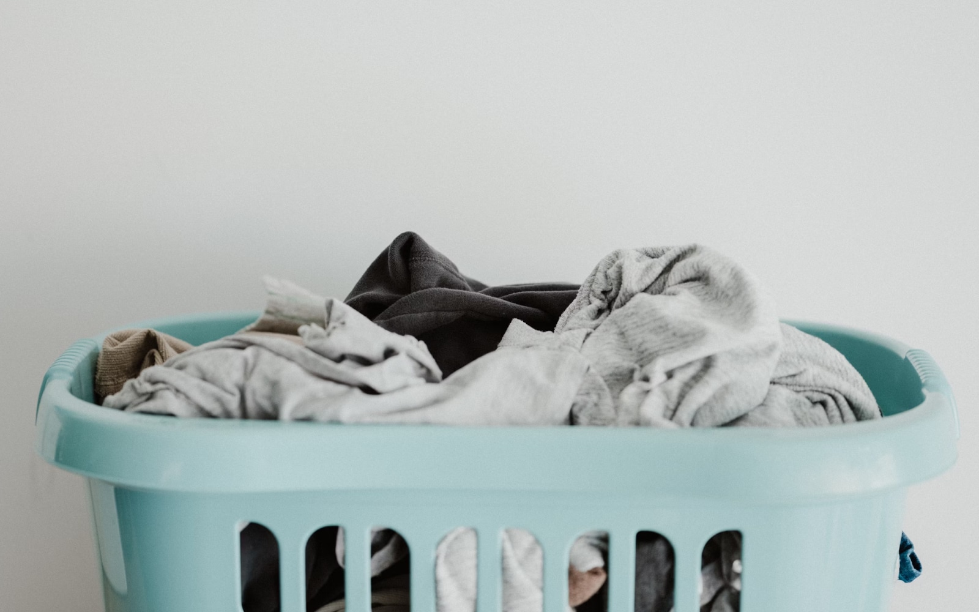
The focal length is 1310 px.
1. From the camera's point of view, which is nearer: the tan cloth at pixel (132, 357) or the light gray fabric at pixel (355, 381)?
The light gray fabric
